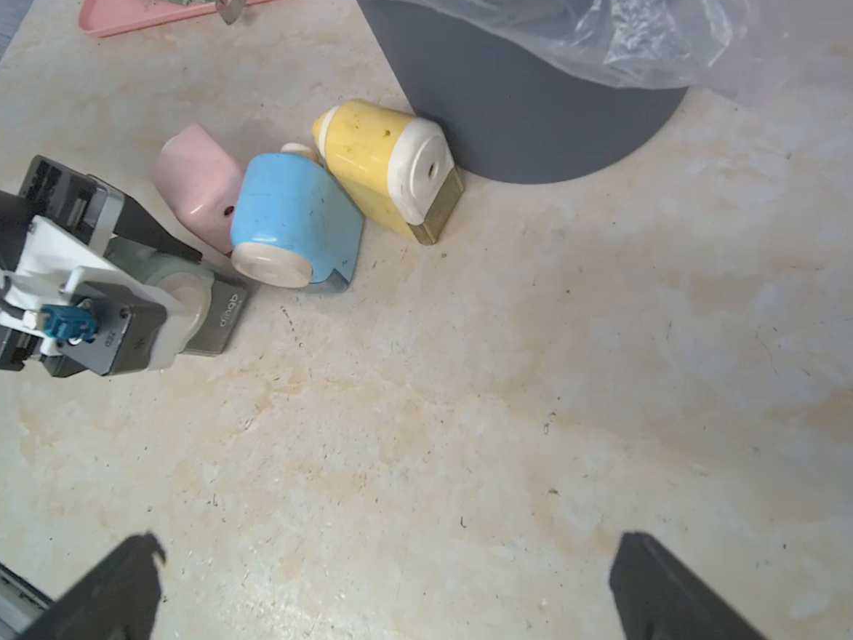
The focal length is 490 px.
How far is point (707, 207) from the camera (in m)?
0.279
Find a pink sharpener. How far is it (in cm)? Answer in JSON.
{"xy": [198, 177], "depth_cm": 31.3}
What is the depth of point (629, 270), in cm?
28.2
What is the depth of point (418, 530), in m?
0.275
